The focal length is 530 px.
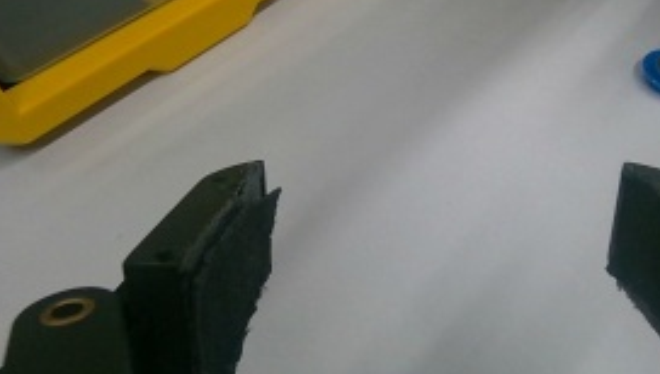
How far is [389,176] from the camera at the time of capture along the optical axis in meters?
0.222

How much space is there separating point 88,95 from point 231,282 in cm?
19.1

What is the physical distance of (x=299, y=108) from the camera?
0.248 meters

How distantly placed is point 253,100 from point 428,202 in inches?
3.85

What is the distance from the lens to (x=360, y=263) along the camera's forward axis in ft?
0.659

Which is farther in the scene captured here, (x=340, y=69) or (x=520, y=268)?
(x=340, y=69)

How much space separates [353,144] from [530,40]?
113 millimetres

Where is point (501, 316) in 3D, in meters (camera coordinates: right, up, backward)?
(0.061, -0.046, -0.183)

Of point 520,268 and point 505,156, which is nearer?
point 520,268

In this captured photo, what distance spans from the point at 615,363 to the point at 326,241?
0.111 m

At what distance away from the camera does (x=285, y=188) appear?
0.734 ft

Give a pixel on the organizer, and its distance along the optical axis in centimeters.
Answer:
(124,42), 24.6 centimeters

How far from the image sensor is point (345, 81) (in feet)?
0.837

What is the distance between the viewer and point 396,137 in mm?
233

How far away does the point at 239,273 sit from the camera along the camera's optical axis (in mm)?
86

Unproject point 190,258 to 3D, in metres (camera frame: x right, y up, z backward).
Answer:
(-0.018, -0.009, -0.072)

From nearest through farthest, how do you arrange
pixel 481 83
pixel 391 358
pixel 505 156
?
pixel 391 358
pixel 505 156
pixel 481 83

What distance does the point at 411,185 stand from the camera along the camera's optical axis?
0.218 metres
